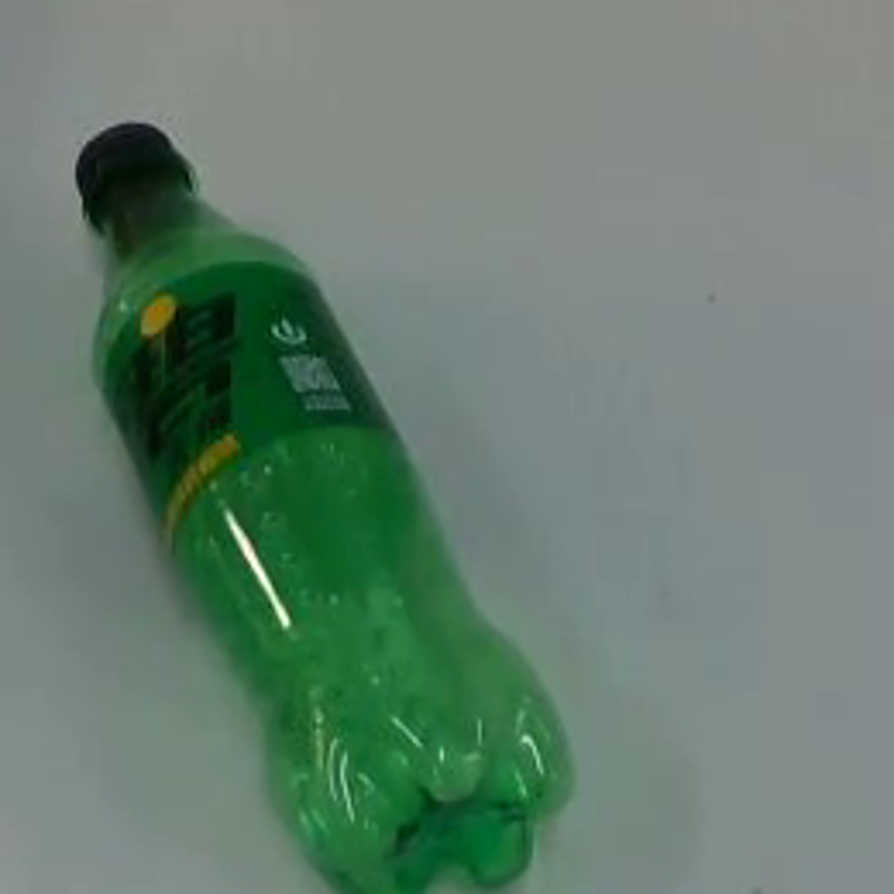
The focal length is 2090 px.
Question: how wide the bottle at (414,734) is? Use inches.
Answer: About 2.2 in

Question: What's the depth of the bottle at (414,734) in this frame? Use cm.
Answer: About 43.8 cm

